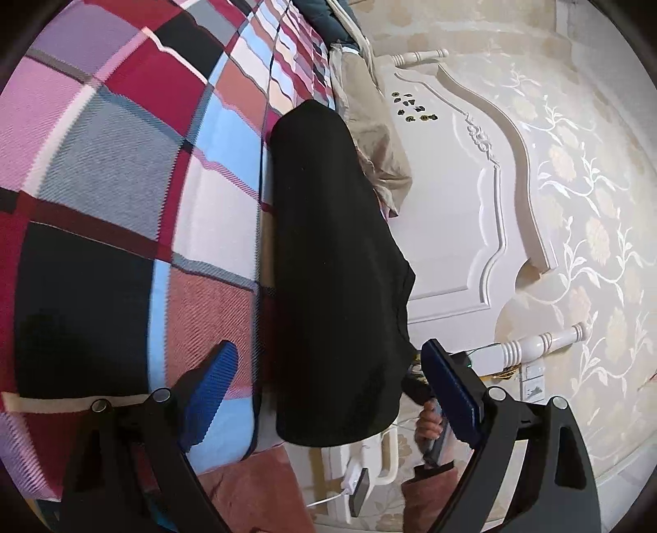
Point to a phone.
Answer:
(361, 493)

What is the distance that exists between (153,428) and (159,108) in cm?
13.5

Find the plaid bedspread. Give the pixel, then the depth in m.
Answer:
(123, 172), 0.069 m

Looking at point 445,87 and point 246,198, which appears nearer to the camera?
point 246,198

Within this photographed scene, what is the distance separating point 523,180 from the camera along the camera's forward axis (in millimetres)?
625

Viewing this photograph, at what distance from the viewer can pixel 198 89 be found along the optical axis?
0.108 meters

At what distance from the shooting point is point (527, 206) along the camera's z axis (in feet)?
1.980

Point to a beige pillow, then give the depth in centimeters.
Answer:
(370, 123), 45.7 centimeters

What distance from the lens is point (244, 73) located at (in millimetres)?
160

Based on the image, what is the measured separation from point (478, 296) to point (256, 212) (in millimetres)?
699

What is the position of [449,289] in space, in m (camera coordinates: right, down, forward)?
(0.356, 0.044, 0.685)

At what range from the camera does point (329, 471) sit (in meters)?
0.379

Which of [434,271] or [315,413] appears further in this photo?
[434,271]

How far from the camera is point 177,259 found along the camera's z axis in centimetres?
9.5

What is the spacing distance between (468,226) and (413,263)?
0.718ft

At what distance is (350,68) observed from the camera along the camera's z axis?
53.5cm

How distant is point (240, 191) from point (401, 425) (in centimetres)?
78.6

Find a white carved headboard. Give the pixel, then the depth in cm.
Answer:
(452,205), 72.8 cm

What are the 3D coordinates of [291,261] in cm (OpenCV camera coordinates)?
(-2.2, -0.7, 14.7)

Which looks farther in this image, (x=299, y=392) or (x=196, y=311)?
(x=299, y=392)

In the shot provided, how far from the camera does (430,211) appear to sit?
751 millimetres

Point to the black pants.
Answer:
(337, 254)
